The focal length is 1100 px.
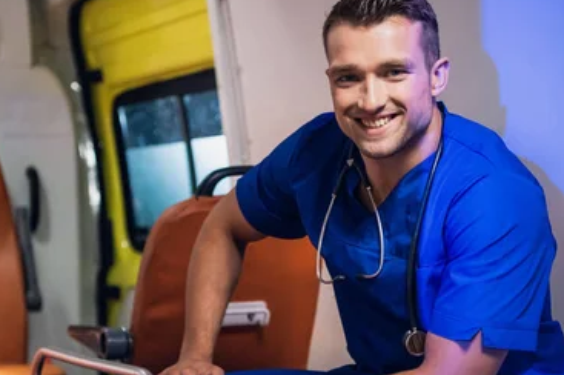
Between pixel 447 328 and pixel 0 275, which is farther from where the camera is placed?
pixel 0 275

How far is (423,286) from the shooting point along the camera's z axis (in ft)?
6.71

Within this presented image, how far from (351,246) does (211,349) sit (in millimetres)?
471

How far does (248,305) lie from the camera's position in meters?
2.86

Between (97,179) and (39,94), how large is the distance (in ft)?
1.71

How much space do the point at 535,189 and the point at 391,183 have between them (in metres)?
0.28

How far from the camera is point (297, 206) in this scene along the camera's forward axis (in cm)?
248

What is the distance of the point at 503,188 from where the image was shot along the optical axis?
1974 mm

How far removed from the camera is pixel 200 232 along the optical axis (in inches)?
102

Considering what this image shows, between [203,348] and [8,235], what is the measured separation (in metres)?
2.29

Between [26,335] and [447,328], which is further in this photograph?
[26,335]

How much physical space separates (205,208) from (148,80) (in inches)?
86.2

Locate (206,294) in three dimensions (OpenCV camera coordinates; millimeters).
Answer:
(-172, 244, 2494)

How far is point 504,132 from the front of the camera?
101 inches

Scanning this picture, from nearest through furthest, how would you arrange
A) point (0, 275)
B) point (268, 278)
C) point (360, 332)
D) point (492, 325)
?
point (492, 325) < point (360, 332) < point (268, 278) < point (0, 275)

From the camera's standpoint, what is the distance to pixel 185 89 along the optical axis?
183 inches

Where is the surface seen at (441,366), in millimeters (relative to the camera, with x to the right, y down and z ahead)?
(276, 310, 1903)

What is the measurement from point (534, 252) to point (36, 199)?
3.48 metres

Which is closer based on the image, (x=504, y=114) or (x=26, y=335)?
(x=504, y=114)

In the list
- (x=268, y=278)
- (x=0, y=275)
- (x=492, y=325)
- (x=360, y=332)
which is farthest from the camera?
(x=0, y=275)

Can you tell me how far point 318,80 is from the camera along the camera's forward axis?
3262 mm

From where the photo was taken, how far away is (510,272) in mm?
1924

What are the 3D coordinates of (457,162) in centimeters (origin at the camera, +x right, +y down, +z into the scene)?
(33, -5, 206)
